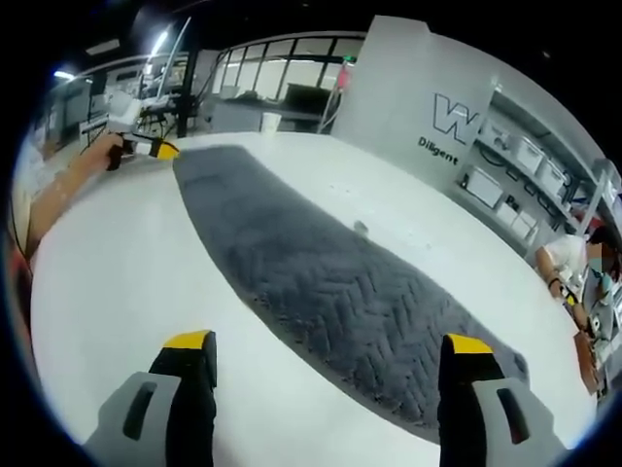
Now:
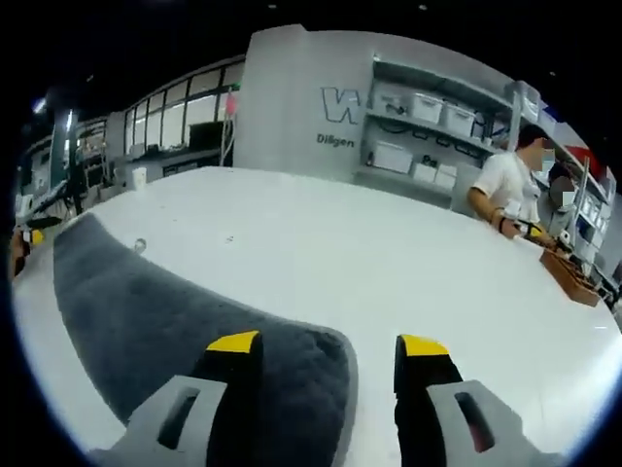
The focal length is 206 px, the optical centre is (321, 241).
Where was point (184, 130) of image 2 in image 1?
[281, 87]
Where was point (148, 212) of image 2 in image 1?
[309, 172]
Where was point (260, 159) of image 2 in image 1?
[359, 140]
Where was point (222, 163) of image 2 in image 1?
[319, 131]
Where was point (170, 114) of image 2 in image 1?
[269, 67]
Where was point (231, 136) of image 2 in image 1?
[337, 108]
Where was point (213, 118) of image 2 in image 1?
[315, 83]
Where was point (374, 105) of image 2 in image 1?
[484, 132]
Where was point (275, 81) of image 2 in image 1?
[392, 70]
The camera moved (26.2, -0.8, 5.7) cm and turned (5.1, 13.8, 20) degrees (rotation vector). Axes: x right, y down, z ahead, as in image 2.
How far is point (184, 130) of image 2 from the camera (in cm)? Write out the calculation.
In image 1: (281, 87)
Lens distortion: too large to triangulate
Estimated depth ≈ 316.0 cm
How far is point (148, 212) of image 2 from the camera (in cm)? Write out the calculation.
In image 1: (309, 172)
Lens distortion: too large to triangulate
Estimated depth ≈ 38.5 cm
